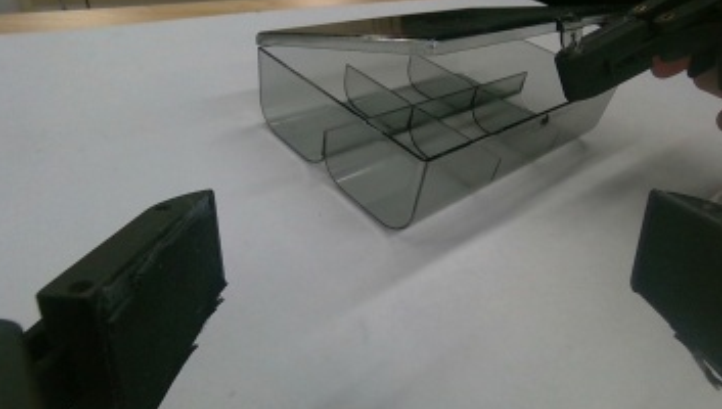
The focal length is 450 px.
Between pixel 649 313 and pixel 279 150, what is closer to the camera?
pixel 649 313

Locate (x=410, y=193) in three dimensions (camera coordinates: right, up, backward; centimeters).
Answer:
(2.0, 0.5, -18.1)

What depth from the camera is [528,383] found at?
0.15m

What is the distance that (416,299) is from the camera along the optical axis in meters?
0.17

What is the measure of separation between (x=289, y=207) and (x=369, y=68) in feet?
0.43

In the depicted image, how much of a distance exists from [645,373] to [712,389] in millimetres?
25

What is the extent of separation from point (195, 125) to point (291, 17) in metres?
0.21

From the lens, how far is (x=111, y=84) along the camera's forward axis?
0.27 meters

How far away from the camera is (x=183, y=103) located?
0.870 ft

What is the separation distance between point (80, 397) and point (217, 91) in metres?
0.24

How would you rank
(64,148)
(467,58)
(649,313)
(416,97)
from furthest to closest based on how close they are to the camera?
(467,58) → (416,97) → (64,148) → (649,313)

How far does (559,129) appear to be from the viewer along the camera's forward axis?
247 mm

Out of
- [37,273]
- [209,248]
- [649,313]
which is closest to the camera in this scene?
[209,248]

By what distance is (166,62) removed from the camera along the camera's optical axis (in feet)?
1.00

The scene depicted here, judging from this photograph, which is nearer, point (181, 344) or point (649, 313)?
point (181, 344)

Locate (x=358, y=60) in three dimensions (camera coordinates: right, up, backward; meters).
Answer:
(-0.001, 0.091, -0.281)

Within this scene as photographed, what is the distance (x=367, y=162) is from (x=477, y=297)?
0.241ft

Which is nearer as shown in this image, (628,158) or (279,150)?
(279,150)

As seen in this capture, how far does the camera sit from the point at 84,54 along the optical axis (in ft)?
0.98

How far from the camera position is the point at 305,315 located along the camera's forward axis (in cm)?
16.2

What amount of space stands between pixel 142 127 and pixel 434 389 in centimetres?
19.9

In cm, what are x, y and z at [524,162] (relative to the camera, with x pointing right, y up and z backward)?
(9.1, 2.3, -24.2)

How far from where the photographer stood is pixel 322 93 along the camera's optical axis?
0.20 m
